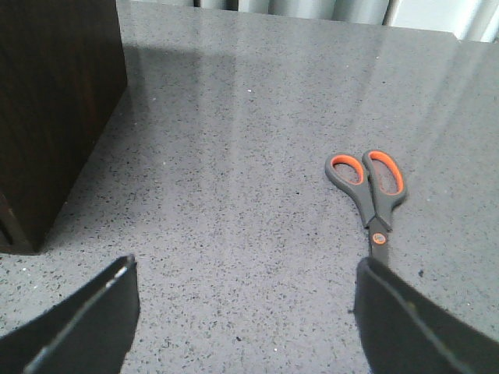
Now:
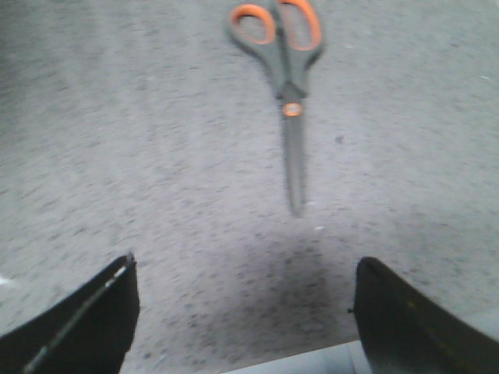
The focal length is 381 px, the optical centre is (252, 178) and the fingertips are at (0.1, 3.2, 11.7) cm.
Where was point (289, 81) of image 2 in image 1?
[377, 216]
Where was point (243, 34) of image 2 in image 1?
[339, 176]
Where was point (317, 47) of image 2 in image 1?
[401, 195]
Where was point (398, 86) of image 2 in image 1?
[475, 239]
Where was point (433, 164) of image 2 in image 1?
out of view
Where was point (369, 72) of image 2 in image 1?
[448, 223]
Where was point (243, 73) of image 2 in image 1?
[337, 204]
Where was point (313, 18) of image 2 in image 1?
[398, 173]
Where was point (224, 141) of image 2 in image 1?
[318, 253]
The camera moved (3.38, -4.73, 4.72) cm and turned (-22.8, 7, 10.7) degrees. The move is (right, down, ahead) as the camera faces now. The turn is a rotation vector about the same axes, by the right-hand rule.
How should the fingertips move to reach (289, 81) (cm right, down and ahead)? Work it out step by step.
Same point in image 1: (377, 216)
Lens distortion: small
Corrected for the turn = (377, 216) rotated by (22.8, -7, -10.7) degrees = (322, 42)
Disparity in y = 42 - 81 = -39 px
Pixels from centre = 42 - 178 = -136 px
Depth = (focal length · move down - pixels from centre · move ahead) / disparity = (381 · (-4.73) - (-136) · 4.72) / (-39) = (-1802.13 - (-641.92)) / (-39) = -1160.21 / (-39) = 29.7 cm
Right of the camera = (x - centre x) · depth / focal length = (289 - 252) · 29.7 / 381 = 2.9 cm
Down from the camera = (y - centre y) · depth / focal length = (81 - 178) · 29.7 / 381 = -7.6 cm
Offset = (right, down, depth) - fingertips = (2.9, -7.6, 29.7) - (0.1, 3.2, 11.7) = (2.8, -10.8, 18.0) cm
Between the fingers? no
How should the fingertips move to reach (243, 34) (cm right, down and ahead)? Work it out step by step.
Same point in image 1: (339, 176)
Lens distortion: small
Corrected for the turn = (339, 176) rotated by (22.8, -7, -10.7) degrees = (280, 4)
Disparity in x = 280 - 243 = 37 px
Pixels from centre = 280 - 252 = 28 px
Depth = (focal length · move right - pixels from centre · move ahead) / disparity = (381 · 3.38 - 28 · 4.72) / 37 = (1287.78 - 132.16) / 37 = 1155.62 / 37 = 31.2 cm
Right of the camera = (x - centre x) · depth / focal length = (243 - 252) · 31.2 / 381 = -0.7 cm
Down from the camera = (y - centre y) · depth / focal length = (34 - 178) · 31.2 / 381 = -11.8 cm
Offset = (right, down, depth) - fingertips = (-0.7, -11.8, 31.2) - (0.1, 3.2, 11.7) = (-0.8, -15.0, 19.5) cm
Between the fingers? no
